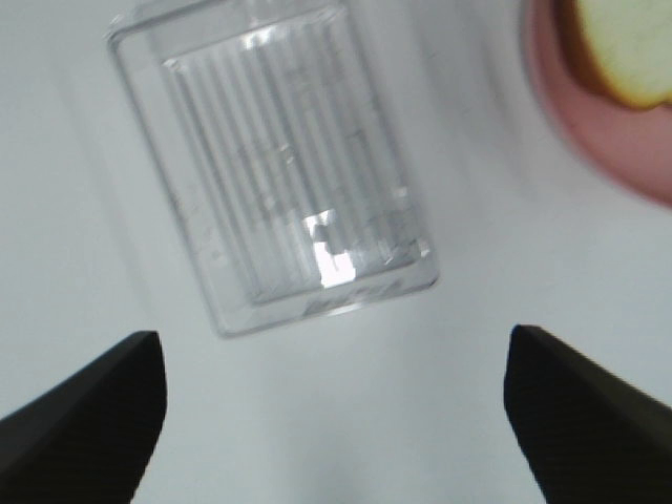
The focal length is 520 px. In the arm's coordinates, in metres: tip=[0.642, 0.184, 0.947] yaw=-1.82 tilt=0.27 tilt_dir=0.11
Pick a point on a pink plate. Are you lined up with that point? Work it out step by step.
Pink plate: pixel (626, 142)
Spot straight below the gripper: (359, 240)
Error right in the image ≈ 0.157 m
Error up in the image ≈ 0.065 m
Image right, in the arm's axes = (cos(yaw), sin(yaw)) = (cos(-1.82), sin(-1.82)) = (-0.247, -0.969)
Image up, in the arm's axes = (-sin(yaw), cos(yaw)) = (0.969, -0.247)
Move = error right × image right + error up × image up = 0.157 × (-0.247, -0.969) + 0.065 × (0.969, -0.247) = (0.024, -0.168) m
Target = tip + move = (0.642, 0.184) + (0.024, -0.168) = (0.666, 0.016) m
Length of the move = √(0.024² + (-0.168)²) = 0.170 m
Lined up (within 0.02 m)? 0.170 ≥ 0.02, so no
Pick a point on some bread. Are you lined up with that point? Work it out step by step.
Bread: pixel (616, 41)
Spot straight below the gripper: (359, 240)
Error right in the image ≈ 0.141 m
Error up in the image ≈ 0.119 m
Image right, in the arm's axes = (cos(yaw), sin(yaw)) = (cos(-1.82), sin(-1.82)) = (-0.247, -0.969)
Image up, in the arm's axes = (-sin(yaw), cos(yaw)) = (0.969, -0.247)
Move = error right × image right + error up × image up = 0.141 × (-0.247, -0.969) + 0.119 × (0.969, -0.247) = (0.080, -0.166) m
Target = tip + move = (0.642, 0.184) + (0.080, -0.166) = (0.722, 0.018) m
Length of the move = √(0.080² + (-0.166)²) = 0.184 m
Lined up (within 0.02 m)? 0.184 ≥ 0.02, so no
